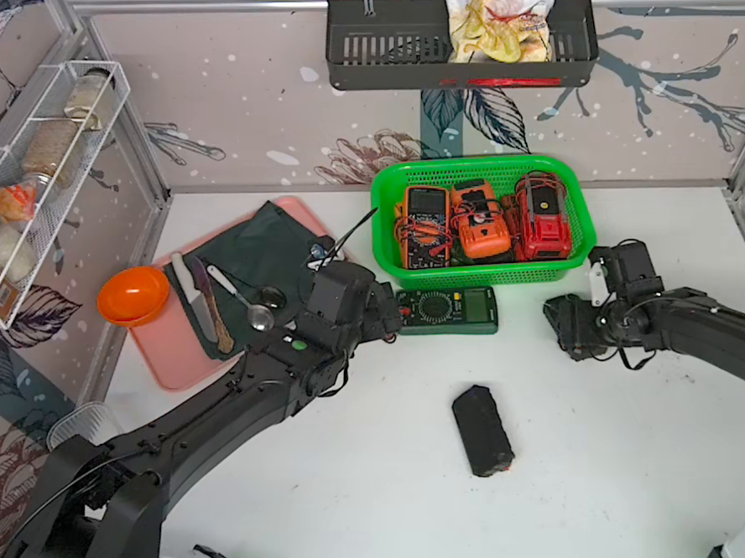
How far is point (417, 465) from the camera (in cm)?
87.8
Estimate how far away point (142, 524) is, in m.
0.417
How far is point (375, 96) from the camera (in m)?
1.136
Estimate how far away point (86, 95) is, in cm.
87.1
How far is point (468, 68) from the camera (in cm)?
89.8
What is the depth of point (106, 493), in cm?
46.9
